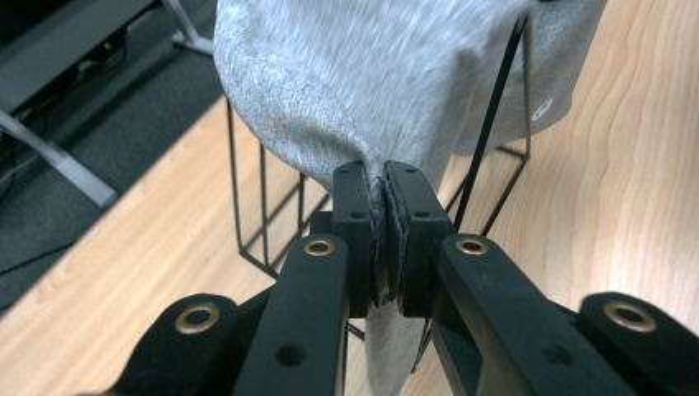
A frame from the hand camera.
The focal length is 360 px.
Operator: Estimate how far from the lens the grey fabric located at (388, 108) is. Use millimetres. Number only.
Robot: 127
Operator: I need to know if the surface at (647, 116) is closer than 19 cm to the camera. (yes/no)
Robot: no
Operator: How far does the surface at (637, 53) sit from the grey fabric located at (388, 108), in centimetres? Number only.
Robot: 34.5
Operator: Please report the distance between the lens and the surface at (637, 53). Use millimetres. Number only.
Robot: 333
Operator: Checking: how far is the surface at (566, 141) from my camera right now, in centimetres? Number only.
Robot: 29.7
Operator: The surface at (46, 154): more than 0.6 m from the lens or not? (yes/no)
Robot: yes
